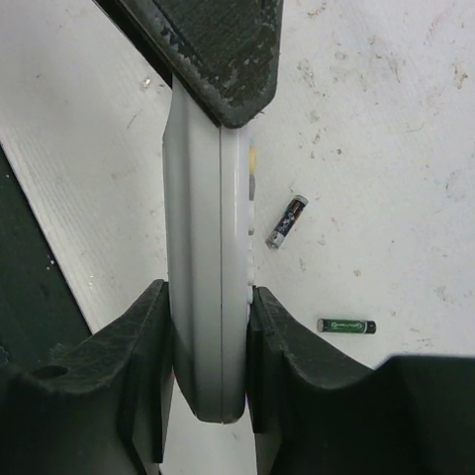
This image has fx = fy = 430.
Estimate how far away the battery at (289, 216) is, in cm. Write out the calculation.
True span ≈ 4.3 cm
Edges: (271, 246), (302, 197)
Span in pixels = √((302 − 271)² + (246 − 197)²) = 58 px
Depth = focal length × true span ÷ span in pixels = 430 × 4.3 ÷ 58 = 31.9 cm
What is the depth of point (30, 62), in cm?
29.5
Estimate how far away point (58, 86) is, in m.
0.298
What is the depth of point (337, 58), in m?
0.335
